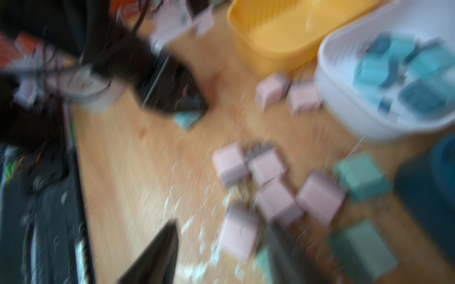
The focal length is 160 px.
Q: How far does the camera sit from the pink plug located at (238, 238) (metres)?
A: ~0.178m
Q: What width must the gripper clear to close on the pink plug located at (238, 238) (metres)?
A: ~0.041m
